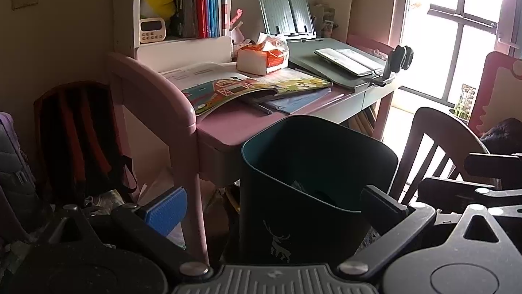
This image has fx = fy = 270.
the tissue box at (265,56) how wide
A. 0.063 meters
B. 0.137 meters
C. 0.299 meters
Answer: B.
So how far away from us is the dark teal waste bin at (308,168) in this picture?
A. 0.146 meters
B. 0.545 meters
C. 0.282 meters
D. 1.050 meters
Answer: B.
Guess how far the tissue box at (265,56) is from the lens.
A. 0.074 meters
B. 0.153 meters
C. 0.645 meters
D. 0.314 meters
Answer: C.
